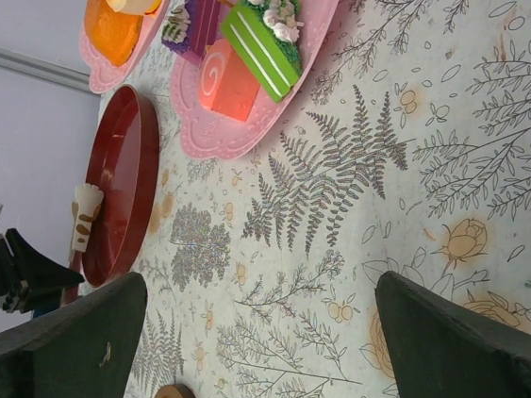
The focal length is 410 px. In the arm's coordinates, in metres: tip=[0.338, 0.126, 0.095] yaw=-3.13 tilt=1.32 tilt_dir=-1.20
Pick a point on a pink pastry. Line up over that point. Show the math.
Pink pastry: pixel (227, 85)
Going straight down, the gripper lands at: (412, 294)
Gap right in the image ~ -0.122 m
Gap up in the image ~ 0.170 m
Image right, in the arm's axes = (cos(yaw), sin(yaw)) = (cos(-3.13), sin(-3.13)) = (-1.000, -0.012)
Image up, in the arm's axes = (-sin(yaw), cos(yaw)) = (0.012, -1.000)
Move = gap right * image right + gap up * image up = -0.122 * (-1.000, -0.012) + 0.170 * (0.012, -1.000) = (0.124, -0.169) m
Goal = tip + move = (0.338, 0.126) + (0.124, -0.169) = (0.462, -0.043) m
Length of the move = sqrt(0.124**2 + (-0.169)**2) = 0.210 m
Lined up to begin with (within 0.02 m)? 0.210 >= 0.02, so no
